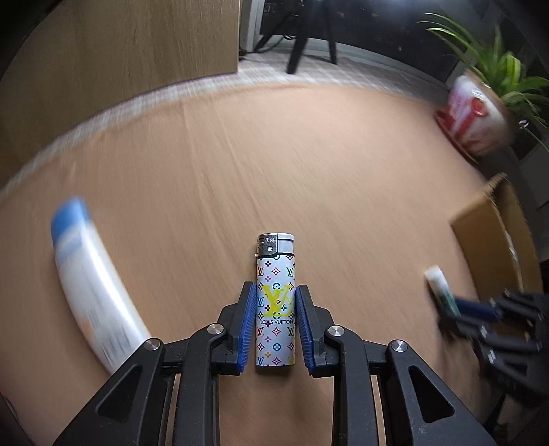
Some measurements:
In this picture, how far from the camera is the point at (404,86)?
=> 35.7 cm
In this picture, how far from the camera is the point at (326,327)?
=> 7.8 cm
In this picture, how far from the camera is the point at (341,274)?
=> 14.6 cm
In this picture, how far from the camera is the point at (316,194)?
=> 16.9 cm
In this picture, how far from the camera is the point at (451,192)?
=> 21.4 cm
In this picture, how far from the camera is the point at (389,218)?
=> 17.3 cm
